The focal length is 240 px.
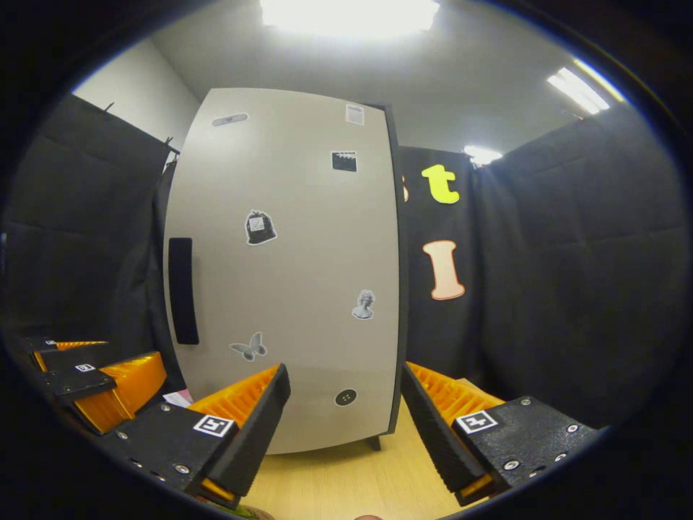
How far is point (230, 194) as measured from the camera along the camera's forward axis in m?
0.244

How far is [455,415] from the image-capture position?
74 mm

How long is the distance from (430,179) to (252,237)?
1.142 meters

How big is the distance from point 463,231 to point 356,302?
93.6cm

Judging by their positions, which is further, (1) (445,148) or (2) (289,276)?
(1) (445,148)

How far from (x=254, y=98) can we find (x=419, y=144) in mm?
1210

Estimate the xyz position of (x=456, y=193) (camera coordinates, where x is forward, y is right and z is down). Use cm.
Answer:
(112.0, 60.2, -41.2)

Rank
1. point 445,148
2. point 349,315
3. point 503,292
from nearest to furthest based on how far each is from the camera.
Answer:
point 349,315 < point 503,292 < point 445,148

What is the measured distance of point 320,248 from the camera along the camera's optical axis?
30.5 centimetres

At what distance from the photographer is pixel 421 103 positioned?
133.1 cm

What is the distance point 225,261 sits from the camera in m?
0.238

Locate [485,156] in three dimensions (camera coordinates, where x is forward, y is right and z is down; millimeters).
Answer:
(1148, 890, -756)

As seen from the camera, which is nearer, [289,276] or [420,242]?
[289,276]

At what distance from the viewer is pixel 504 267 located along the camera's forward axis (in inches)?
35.32

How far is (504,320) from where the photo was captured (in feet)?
2.747

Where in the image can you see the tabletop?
(341,477)

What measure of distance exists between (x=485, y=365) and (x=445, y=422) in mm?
1125

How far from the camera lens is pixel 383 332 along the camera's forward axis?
36.5 cm
